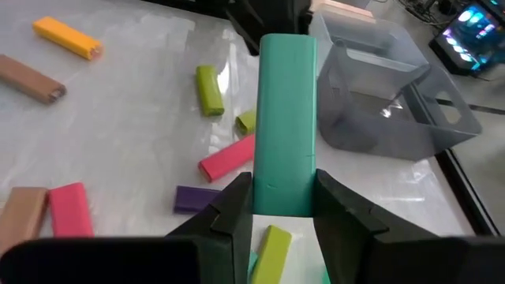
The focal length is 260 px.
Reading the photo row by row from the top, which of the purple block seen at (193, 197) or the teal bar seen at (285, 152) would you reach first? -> The teal bar
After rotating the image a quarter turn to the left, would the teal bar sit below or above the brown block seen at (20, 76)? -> Above
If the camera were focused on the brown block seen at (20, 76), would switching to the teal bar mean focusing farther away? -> No
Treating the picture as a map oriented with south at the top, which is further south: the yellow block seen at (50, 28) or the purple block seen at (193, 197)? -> The yellow block
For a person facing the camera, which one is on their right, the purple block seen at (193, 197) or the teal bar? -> The purple block
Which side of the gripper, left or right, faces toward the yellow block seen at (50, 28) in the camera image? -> Left
